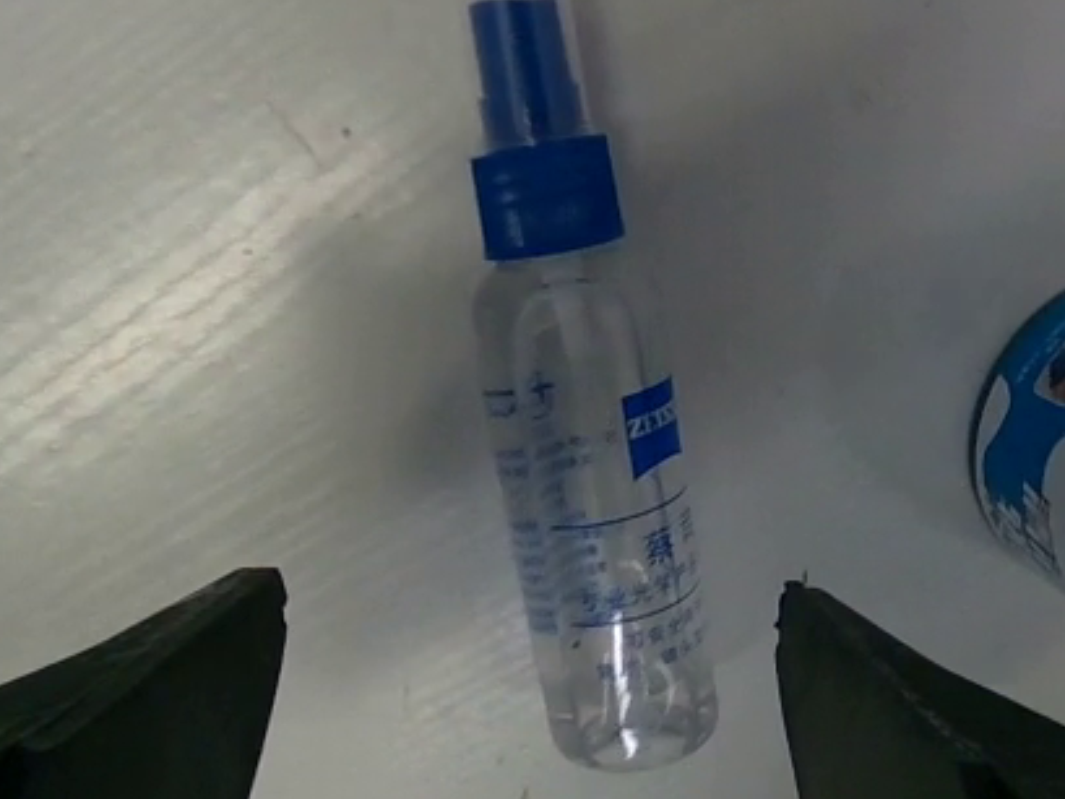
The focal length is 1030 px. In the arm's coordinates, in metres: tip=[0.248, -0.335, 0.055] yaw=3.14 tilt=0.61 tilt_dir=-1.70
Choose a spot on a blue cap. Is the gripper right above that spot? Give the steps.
Blue cap: pixel (545, 183)
Where the gripper would land: (517, 550)
Offset right in the picture ≈ 0.004 m
Offset up in the picture ≈ 0.058 m
Picture right, in the arm's axes = (cos(yaw), sin(yaw)) = (cos(3.14), sin(3.14)) = (-1.000, 0.002)
Picture up, in the arm's axes = (-sin(yaw), cos(yaw)) = (-0.002, -1.000)
Move = offset right × picture right + offset up × picture up = 0.004 × (-1.000, 0.002) + 0.058 × (-0.002, -1.000) = (-0.004, -0.058) m
New position = tip + move = (0.248, -0.335) + (-0.004, -0.058) = (0.244, -0.393) m
Length of the move = √((-0.004)² + (-0.058)²) = 0.058 m
Lined up (within 0.02 m)? 0.058 ≥ 0.02, so no
